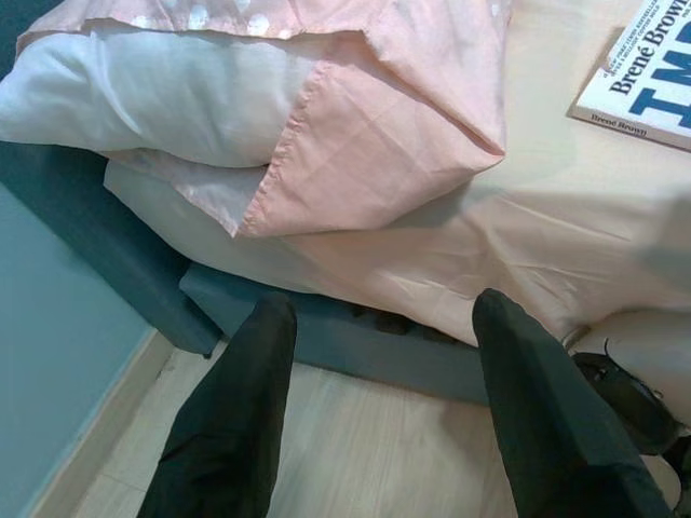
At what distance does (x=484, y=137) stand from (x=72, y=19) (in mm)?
285

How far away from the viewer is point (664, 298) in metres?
0.30

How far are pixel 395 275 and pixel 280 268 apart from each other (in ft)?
0.41

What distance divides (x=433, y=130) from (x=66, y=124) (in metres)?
0.28

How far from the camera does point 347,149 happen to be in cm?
26.3

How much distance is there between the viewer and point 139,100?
0.994ft

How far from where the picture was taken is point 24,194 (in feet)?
1.59

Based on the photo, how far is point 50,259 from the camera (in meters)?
0.56

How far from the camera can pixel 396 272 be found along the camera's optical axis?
0.38 meters

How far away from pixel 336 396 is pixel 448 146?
544mm

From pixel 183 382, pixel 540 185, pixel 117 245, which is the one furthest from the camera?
pixel 183 382

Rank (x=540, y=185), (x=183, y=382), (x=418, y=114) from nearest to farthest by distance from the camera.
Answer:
1. (x=418, y=114)
2. (x=540, y=185)
3. (x=183, y=382)

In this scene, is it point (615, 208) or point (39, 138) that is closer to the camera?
point (615, 208)

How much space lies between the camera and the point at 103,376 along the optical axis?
0.69 metres

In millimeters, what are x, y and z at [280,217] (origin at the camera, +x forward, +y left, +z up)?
(307, 49, 28)

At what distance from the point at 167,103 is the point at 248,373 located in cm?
28.1

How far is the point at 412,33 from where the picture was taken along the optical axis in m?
0.24

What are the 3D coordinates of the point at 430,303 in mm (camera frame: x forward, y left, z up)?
(390, -71, -41)

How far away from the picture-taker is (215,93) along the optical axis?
0.933ft

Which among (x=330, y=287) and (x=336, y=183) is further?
(x=330, y=287)

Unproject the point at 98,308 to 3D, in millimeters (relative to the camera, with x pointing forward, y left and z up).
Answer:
(654, 375, -75)

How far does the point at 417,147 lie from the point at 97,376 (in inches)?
25.73

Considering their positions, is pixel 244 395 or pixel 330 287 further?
pixel 330 287
